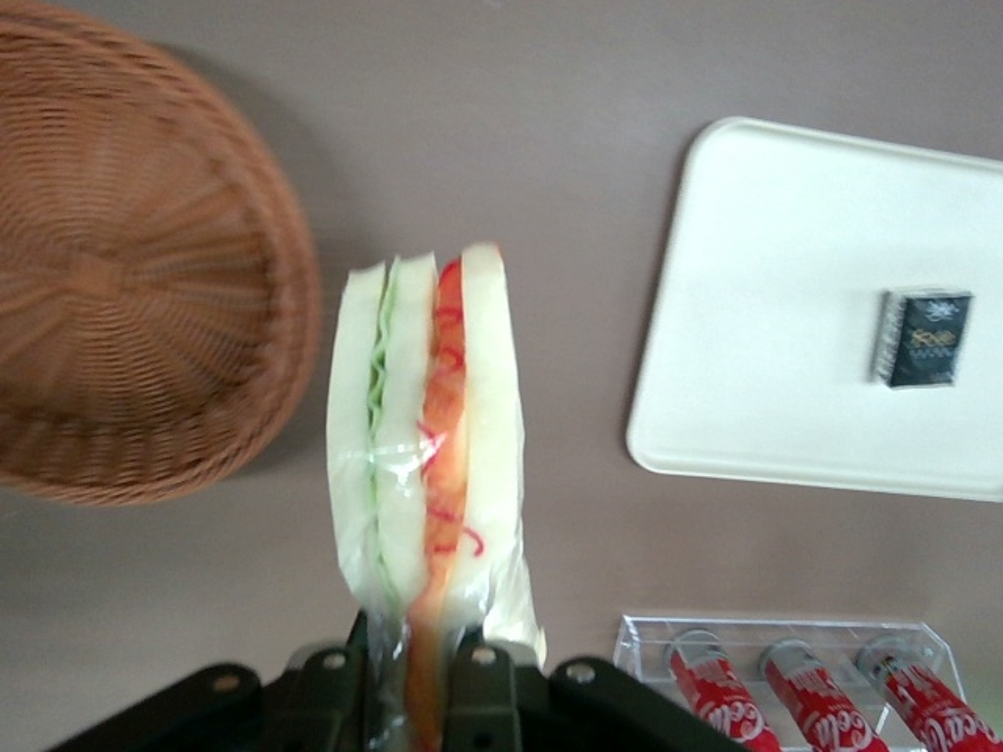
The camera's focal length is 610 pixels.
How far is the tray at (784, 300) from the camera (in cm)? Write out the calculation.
Real size ≈ 27.5 cm
Edge pixels: (812, 485), (843, 137)
Size in pixels = √((843 - 812)² + (485 - 137)²) = 349 px
Distance from the camera = focal length × real size / size in pixels = 610 × 27.5 / 349 = 48.1 cm
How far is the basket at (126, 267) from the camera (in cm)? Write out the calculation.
Real size ≈ 27.0 cm
Edge pixels: (160, 52), (160, 498)
Size in pixels = 498 - 52 = 446 px
Distance from the camera = focal length × real size / size in pixels = 610 × 27.0 / 446 = 36.9 cm
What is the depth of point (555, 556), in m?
0.519
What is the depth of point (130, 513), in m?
0.469
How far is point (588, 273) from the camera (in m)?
0.439
